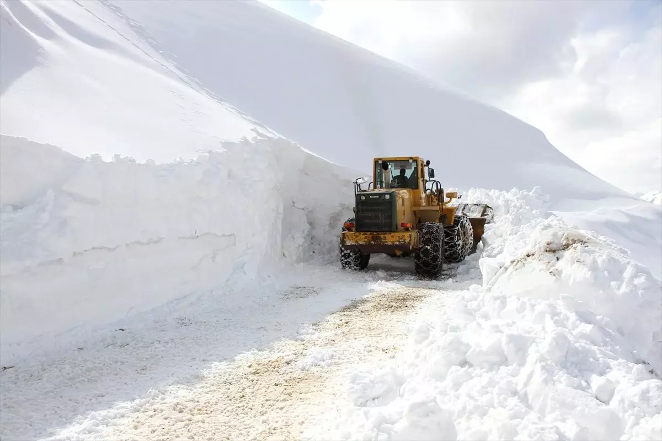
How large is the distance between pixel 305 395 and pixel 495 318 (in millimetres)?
1940

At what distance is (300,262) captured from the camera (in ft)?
33.9

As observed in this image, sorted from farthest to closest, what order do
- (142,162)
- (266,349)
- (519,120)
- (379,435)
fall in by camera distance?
(519,120), (142,162), (266,349), (379,435)

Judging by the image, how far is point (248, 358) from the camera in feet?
15.7

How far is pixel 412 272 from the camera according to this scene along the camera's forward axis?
9.95 meters

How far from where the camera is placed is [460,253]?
1012cm

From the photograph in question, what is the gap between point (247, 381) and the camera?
421 centimetres

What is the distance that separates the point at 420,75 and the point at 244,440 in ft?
90.5

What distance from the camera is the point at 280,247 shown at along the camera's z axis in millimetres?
9672

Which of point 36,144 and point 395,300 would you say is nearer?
point 36,144

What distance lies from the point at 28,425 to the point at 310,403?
7.05 feet

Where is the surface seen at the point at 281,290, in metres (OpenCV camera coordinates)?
(-0.84, 1.20, 7.86)

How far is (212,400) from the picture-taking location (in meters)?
3.85

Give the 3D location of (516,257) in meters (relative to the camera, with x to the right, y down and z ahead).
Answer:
(2.56, 0.52, 6.38)

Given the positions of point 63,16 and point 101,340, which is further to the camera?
point 63,16

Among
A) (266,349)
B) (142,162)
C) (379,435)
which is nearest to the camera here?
(379,435)

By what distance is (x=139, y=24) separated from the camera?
18.5 metres

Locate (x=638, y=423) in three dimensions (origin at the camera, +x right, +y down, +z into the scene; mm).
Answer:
(1823, 1207, 2738)

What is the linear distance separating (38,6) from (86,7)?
13.1 feet

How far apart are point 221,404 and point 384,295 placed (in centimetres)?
411

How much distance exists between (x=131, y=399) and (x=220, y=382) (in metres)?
0.75

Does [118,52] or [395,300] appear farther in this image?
[118,52]

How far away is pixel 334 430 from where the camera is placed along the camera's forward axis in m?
3.21
